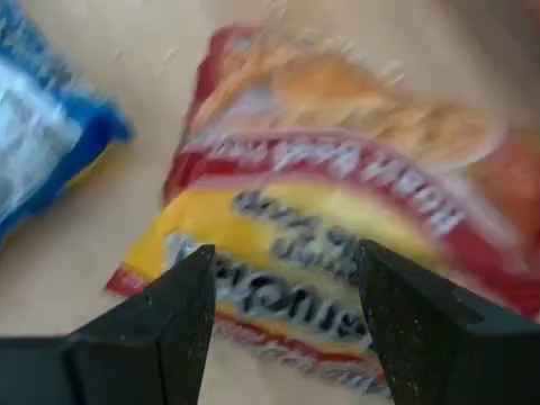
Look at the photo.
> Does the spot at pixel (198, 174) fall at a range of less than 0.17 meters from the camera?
yes
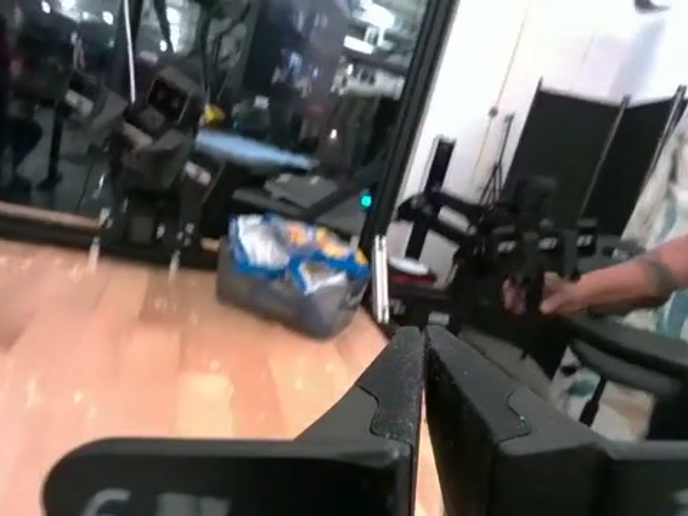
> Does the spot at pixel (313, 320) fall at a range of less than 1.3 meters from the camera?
yes
